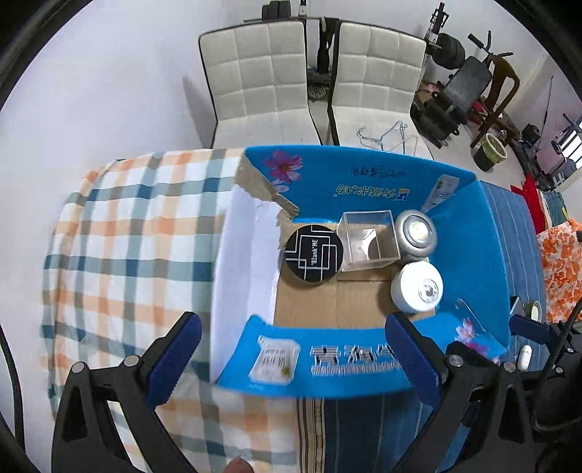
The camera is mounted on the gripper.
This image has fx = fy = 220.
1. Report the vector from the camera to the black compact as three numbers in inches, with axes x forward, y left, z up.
(11.0, -1.1, -0.1)
